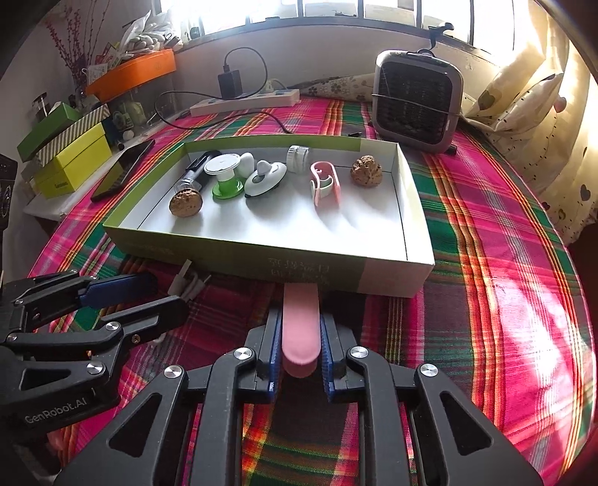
(1) Note to self: check how much farther the point at <274, 239> is from the camera than the point at <172, 298>. Tell me briefly.
Solution: About 0.057 m further away.
(2) Note to self: check how much farther the point at <380, 236> is from the camera than the point at <419, 243>. Tell me briefly.
Solution: About 0.037 m further away.
(3) Note to self: check how much farther the point at <369, 98> is from the camera than the point at <411, 296>. Tell me briefly.
Solution: About 0.275 m further away.
(4) How far back from the lens is the point at <310, 68>? Tell me briefly.
Solution: Roughly 0.421 m.
(5) Using depth, how far is the point at <172, 298> from the point at <310, 68>? Tell me briefly.
Solution: Just about 0.565 m.
(6) What is the true 3D distance from the point at <411, 296> to the point at <419, 243>? Tell me briefly.
Solution: About 0.032 m, straight-line.
